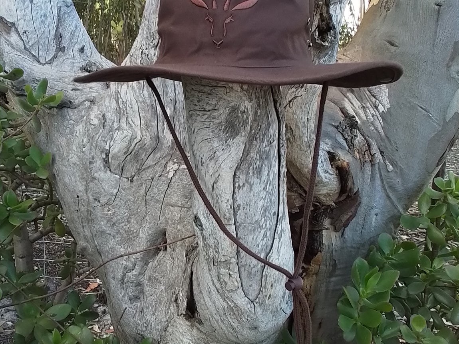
How big is the hat brim along its longest side?
0.329 m

